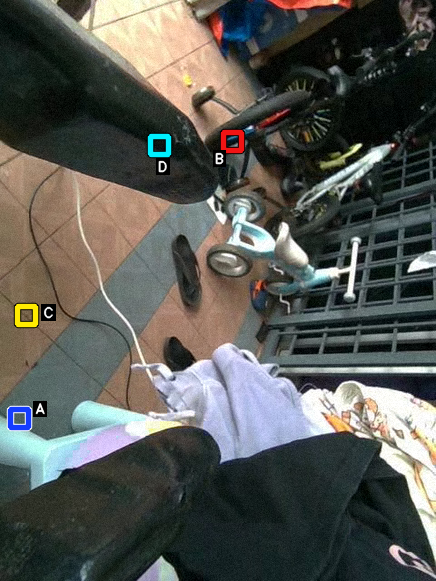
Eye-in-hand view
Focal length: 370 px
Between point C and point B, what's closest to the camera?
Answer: Point C.
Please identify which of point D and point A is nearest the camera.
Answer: Point D.
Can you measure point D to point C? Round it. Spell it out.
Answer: Ninety-one centimetres.
